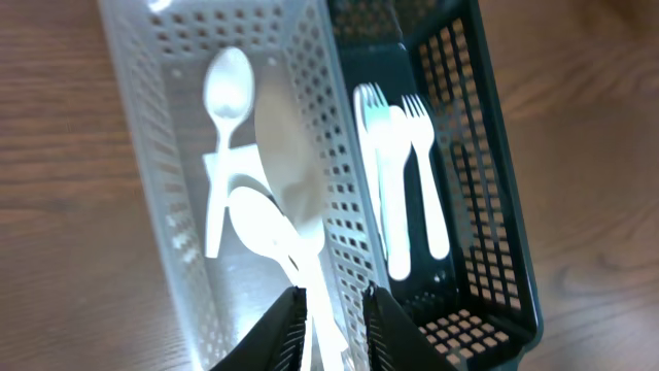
To bring the fingertips to the spoon @ column 230, row 75, the gripper must move 8.3 cm left, 3.3 cm up and 21.4 cm forward.
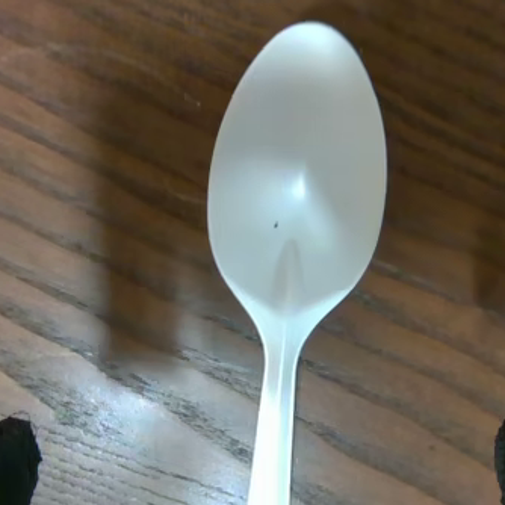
To bring the fingertips to the spoon, the gripper must move 0.8 cm right, 4.0 cm up and 3.2 cm forward.
